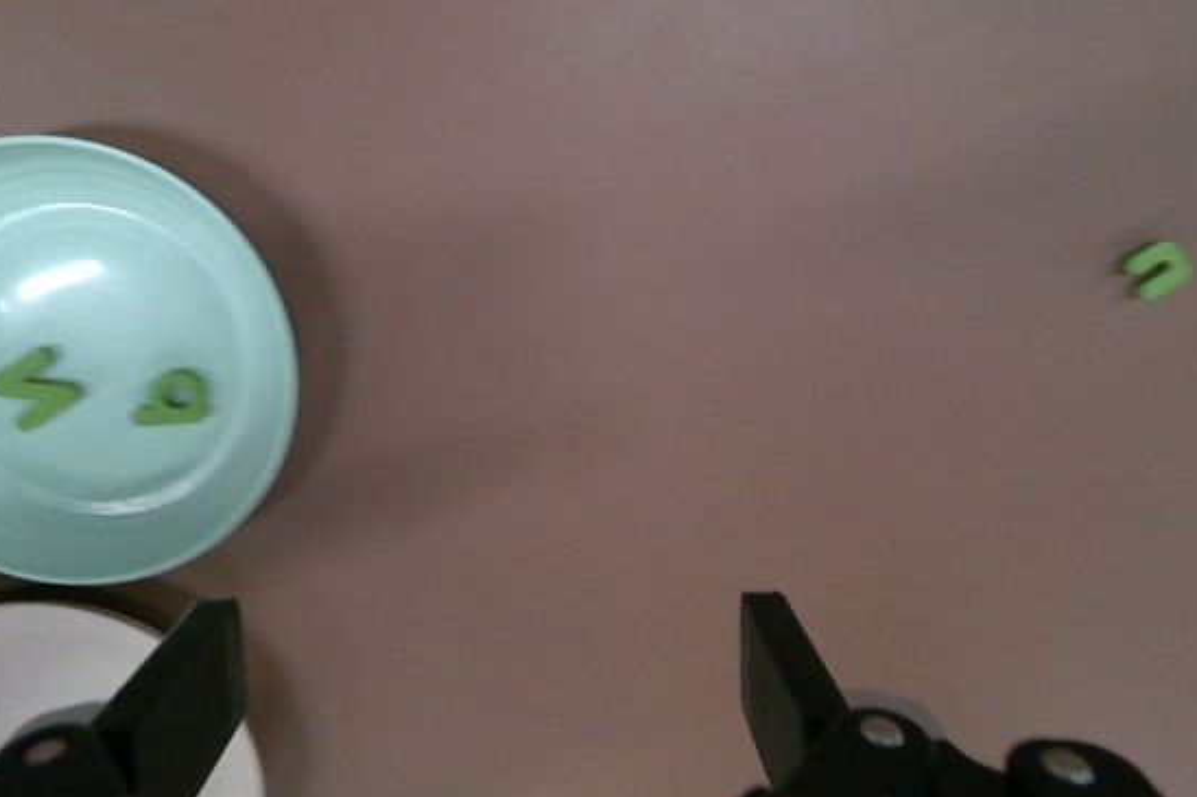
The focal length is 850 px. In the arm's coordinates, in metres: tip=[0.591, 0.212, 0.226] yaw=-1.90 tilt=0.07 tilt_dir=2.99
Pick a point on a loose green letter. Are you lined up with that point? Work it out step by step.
Loose green letter: at (1156, 267)
Spot straight below the gripper: (515, 334)
Gap right in the picture ≈ 0.305 m
Gap up in the picture ≈ 0.027 m
Picture right, in the arm's axes = (cos(yaw), sin(yaw)) = (cos(-1.90), sin(-1.90)) = (-0.323, -0.946)
Picture up, in the arm's axes = (-sin(yaw), cos(yaw)) = (0.946, -0.323)
Move = gap right × picture right + gap up × picture up = 0.305 × (-0.323, -0.946) + 0.027 × (0.946, -0.323) = (-0.073, -0.297) m
New position = tip + move = (0.591, 0.212) + (-0.073, -0.297) = (0.518, -0.085) m
Length of the move = √((-0.073)² + (-0.297)²) = 0.306 m
Lined up (within 0.02 m)? 0.306 ≥ 0.02, so no
